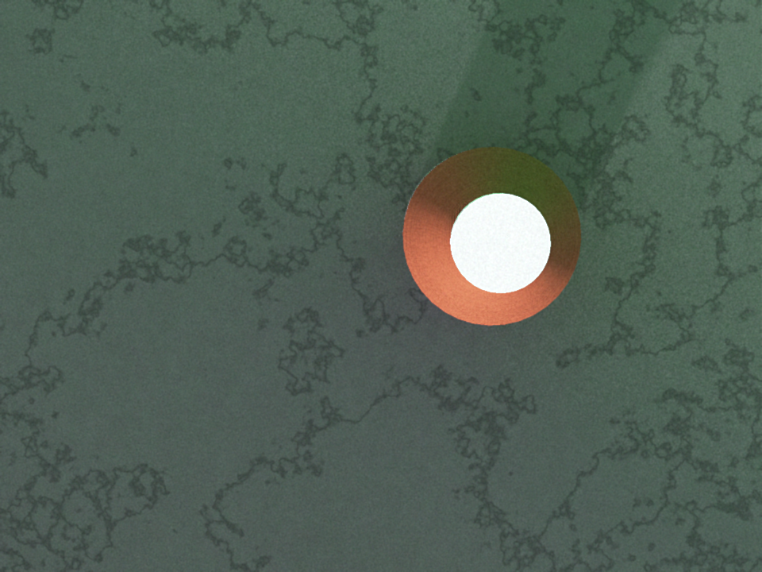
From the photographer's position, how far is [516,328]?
1055 mm

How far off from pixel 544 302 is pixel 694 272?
15.8 cm

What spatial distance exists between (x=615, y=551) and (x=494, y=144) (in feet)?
0.54

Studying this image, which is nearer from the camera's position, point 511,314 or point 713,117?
point 511,314

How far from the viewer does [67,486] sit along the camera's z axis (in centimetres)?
106.0

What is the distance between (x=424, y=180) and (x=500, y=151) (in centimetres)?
2.7

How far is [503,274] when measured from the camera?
82.3 cm

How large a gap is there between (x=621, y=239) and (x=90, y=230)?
0.20m

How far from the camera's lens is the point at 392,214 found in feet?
3.46

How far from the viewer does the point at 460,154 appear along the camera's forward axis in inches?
35.96

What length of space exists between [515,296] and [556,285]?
2.3cm

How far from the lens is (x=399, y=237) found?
1.05 meters

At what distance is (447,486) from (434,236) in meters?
0.20

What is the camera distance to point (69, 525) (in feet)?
3.48

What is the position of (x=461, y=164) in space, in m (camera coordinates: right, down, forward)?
(0.027, -0.040, 0.905)

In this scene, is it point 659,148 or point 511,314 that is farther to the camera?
point 659,148

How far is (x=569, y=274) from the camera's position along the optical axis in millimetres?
913

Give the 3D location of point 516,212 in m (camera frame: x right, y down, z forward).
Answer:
(0.041, -0.022, 0.823)

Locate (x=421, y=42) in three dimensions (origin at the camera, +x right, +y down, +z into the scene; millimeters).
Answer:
(16, -94, 1051)

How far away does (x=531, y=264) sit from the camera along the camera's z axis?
32.41 inches

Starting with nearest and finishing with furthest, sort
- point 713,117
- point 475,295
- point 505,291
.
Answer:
point 505,291, point 475,295, point 713,117

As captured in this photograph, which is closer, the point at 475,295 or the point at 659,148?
the point at 475,295

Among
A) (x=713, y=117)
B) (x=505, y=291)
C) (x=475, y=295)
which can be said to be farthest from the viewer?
(x=713, y=117)
